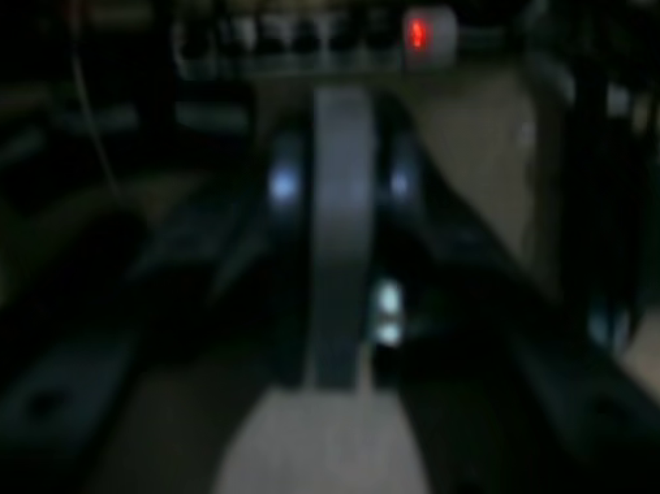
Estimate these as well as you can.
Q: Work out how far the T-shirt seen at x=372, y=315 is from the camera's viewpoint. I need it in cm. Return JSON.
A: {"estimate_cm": null}
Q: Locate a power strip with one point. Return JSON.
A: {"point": [314, 37]}
